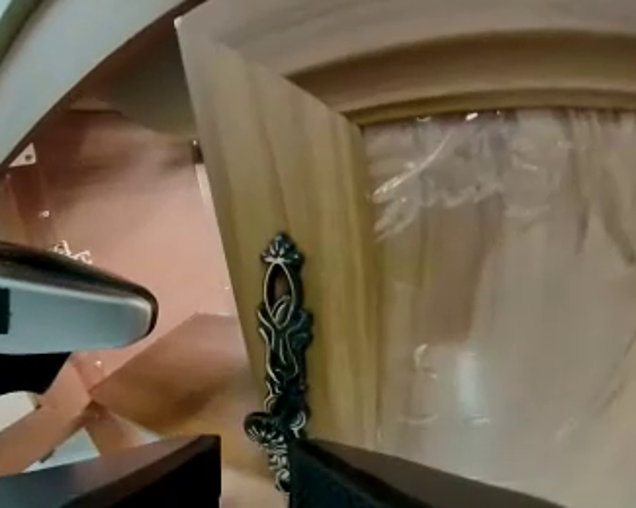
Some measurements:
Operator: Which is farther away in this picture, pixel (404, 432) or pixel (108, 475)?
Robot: pixel (404, 432)
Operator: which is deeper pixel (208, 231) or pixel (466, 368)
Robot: pixel (208, 231)
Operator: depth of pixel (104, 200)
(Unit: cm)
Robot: 31.5 centimeters
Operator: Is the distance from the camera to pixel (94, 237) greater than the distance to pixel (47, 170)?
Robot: yep
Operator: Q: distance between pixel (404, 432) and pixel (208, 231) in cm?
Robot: 47.9 centimeters
